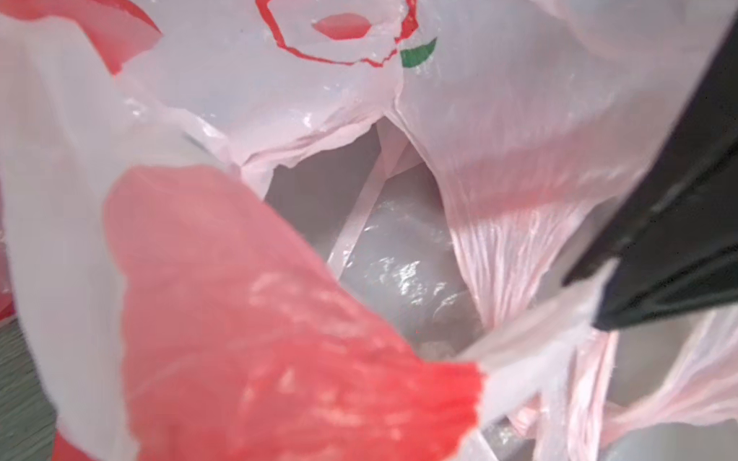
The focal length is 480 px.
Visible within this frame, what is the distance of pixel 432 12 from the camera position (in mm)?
178

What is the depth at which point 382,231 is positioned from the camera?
0.801 ft

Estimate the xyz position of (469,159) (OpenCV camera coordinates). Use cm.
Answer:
(4.1, -2.8, 20.4)

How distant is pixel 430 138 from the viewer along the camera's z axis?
0.210 m

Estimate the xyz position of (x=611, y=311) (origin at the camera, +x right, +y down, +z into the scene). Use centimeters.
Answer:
(5.1, 1.6, 10.9)

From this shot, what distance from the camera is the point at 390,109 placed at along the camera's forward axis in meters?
0.210

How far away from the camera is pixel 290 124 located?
18.8 cm

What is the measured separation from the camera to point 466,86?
0.632 ft

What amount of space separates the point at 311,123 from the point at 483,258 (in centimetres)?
8.9

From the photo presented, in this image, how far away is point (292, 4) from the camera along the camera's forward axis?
16.3 centimetres

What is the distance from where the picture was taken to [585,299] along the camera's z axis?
10.8cm

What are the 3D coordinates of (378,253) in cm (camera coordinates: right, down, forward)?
(0.4, 1.0, 24.4)

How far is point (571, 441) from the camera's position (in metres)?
0.205
